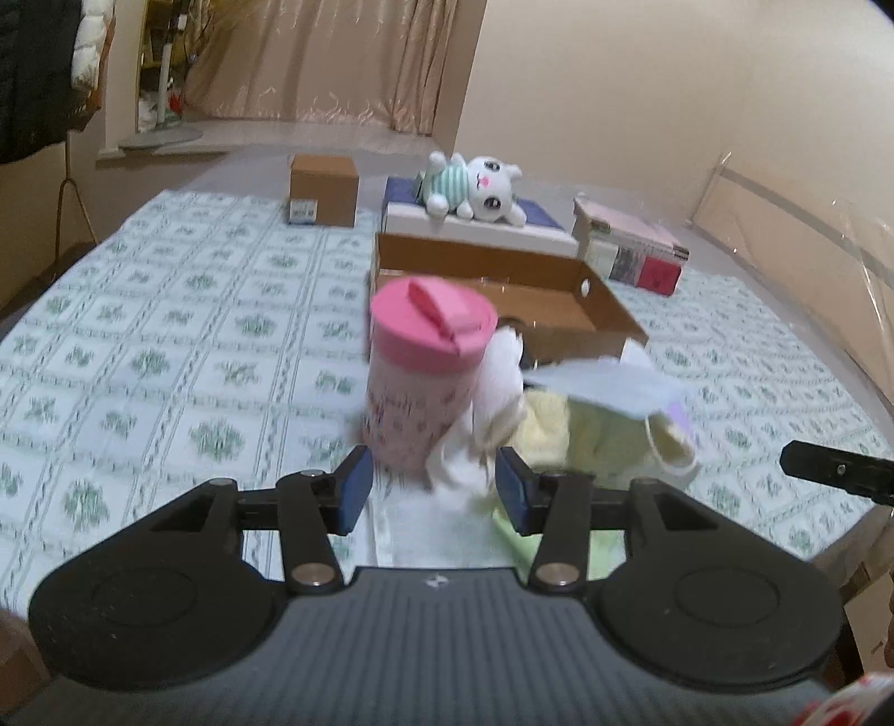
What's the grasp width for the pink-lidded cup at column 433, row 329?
Best guess: 7.9 cm.
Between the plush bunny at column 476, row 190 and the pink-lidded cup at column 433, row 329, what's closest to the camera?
The pink-lidded cup is the nearer one.
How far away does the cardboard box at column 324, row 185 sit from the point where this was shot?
Approximately 67.3 cm.
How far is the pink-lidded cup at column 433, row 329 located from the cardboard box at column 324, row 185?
Approximately 52.2 cm.
